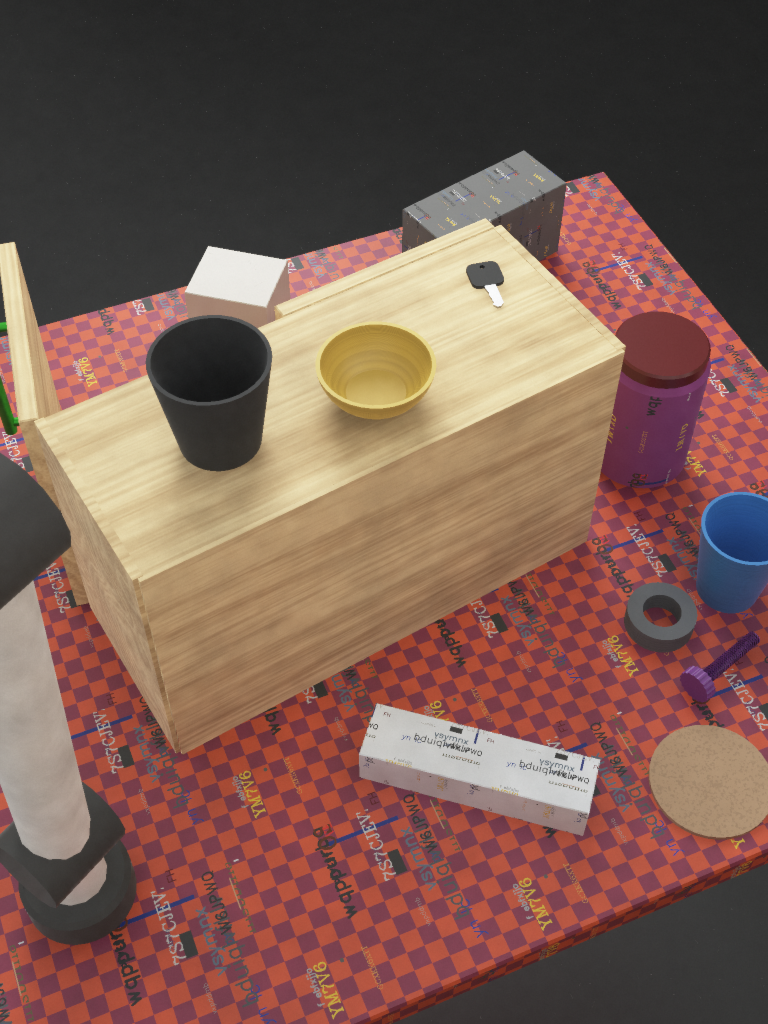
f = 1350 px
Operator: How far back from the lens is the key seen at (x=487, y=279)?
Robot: 40.9 inches
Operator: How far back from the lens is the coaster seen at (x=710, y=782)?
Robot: 40.7 inches
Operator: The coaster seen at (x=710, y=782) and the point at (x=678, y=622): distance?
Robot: 5.4 inches
